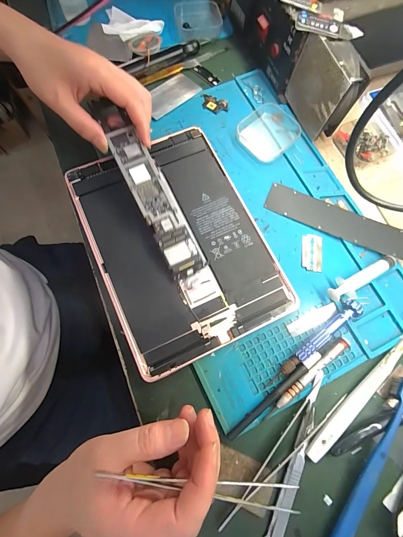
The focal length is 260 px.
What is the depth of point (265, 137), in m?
0.32
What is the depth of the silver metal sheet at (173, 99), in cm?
35.2
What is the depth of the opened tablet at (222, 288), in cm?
29.0
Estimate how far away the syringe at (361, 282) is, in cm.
27.9
